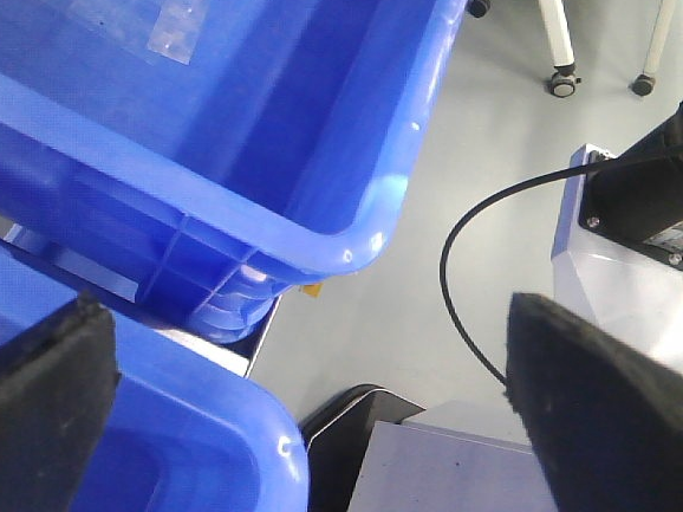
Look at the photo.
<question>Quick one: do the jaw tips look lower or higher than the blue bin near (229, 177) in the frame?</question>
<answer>lower</answer>
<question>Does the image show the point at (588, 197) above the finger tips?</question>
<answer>yes</answer>
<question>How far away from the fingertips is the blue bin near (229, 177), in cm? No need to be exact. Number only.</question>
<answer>27</answer>
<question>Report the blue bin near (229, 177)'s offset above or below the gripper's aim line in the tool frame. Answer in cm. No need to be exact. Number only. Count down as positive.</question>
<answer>4</answer>
